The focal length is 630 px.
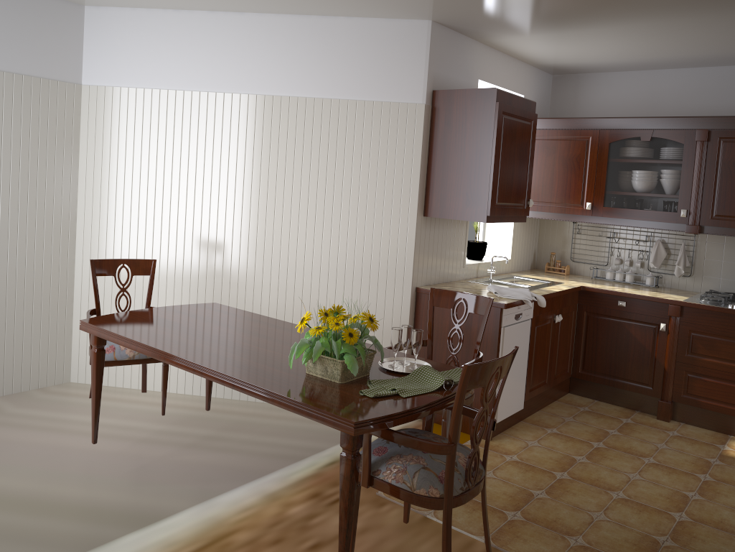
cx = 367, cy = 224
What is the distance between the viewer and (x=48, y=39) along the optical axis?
390 cm

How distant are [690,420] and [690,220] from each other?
1315 mm

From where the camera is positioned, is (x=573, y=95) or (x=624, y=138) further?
(x=573, y=95)

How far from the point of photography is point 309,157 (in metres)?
3.95

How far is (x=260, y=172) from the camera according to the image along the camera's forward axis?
399cm

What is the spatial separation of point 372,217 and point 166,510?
6.47 ft

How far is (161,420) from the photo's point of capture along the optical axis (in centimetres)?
367

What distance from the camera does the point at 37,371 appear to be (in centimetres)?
403

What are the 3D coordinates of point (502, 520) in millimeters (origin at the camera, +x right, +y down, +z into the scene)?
(594, 1299, 2800)

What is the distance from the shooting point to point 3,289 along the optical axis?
3829mm

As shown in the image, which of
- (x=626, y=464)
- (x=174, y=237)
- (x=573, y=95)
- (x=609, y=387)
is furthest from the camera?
(x=573, y=95)

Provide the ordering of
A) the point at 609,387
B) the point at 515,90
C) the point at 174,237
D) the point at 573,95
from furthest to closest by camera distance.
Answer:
the point at 573,95 > the point at 515,90 > the point at 609,387 > the point at 174,237

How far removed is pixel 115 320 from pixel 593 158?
3.45 m

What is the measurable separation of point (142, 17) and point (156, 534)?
3.01 meters

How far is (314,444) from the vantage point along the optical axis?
348 cm

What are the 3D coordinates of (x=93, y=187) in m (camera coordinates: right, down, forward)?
(-1.77, -0.24, 4.11)

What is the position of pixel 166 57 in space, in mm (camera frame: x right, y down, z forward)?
(-1276, -1064, 4022)

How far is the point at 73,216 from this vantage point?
412 cm

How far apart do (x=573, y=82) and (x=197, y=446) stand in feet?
13.0

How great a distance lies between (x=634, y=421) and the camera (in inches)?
164

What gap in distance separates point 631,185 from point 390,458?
3216 mm

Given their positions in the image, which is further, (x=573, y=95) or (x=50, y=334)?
(x=573, y=95)

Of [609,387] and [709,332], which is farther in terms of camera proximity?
[609,387]
